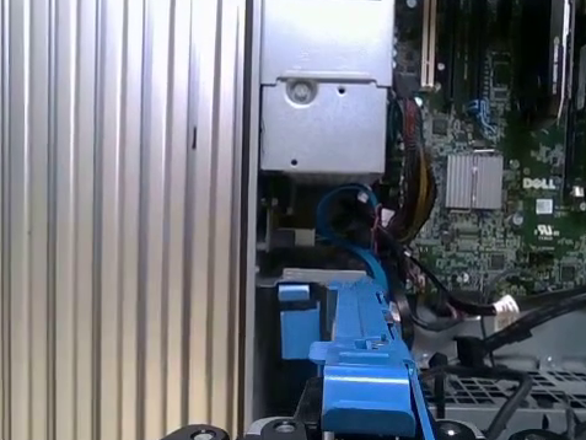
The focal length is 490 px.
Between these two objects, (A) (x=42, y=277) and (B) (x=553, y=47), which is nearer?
(B) (x=553, y=47)

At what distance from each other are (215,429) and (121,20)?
15.65 inches

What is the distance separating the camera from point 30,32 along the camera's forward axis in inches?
16.68

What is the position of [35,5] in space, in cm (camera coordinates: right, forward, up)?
(-21.4, 42.3, 17.8)

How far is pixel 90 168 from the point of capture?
42.1cm

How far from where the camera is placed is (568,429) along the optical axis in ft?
0.935

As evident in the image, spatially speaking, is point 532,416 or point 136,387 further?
point 136,387

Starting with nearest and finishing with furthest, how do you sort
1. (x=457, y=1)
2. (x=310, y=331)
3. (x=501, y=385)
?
(x=310, y=331)
(x=501, y=385)
(x=457, y=1)

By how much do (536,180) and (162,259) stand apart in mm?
313

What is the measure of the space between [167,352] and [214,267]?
8.4 centimetres

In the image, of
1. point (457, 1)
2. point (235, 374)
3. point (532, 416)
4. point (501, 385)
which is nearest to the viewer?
point (532, 416)

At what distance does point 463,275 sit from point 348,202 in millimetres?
127

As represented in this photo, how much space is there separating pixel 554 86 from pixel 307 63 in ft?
0.567

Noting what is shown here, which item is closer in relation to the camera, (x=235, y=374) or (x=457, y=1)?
(x=457, y=1)

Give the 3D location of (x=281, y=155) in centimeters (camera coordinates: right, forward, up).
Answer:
(-0.5, 24.6, 3.2)

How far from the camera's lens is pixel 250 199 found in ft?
0.797

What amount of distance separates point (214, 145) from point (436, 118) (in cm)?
18.3

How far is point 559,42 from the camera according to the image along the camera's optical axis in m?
0.306

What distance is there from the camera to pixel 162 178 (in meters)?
0.417

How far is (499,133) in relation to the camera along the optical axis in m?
0.378

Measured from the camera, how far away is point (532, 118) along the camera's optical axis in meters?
0.331

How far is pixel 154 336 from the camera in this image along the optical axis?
1.369 feet

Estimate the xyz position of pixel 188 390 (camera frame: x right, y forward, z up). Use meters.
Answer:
(-0.090, 0.418, -0.148)
